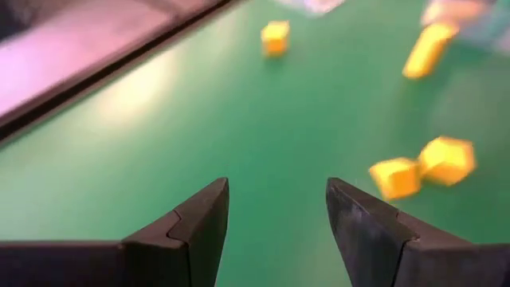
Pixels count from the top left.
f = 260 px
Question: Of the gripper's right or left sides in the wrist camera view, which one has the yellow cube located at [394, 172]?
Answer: right

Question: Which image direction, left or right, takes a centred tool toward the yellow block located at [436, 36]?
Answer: right

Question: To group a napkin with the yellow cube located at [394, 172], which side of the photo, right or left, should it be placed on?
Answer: right

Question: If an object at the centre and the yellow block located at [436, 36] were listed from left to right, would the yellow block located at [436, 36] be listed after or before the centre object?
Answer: after

